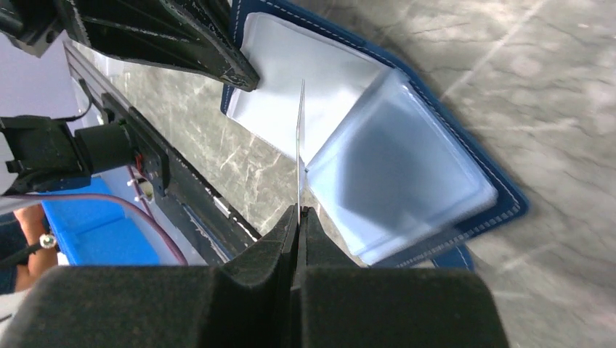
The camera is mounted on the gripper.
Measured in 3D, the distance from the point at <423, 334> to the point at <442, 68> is 133 millimetres.
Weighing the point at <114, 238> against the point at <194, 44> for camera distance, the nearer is the point at <194, 44>.
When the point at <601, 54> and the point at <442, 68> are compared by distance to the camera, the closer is the point at <601, 54>.
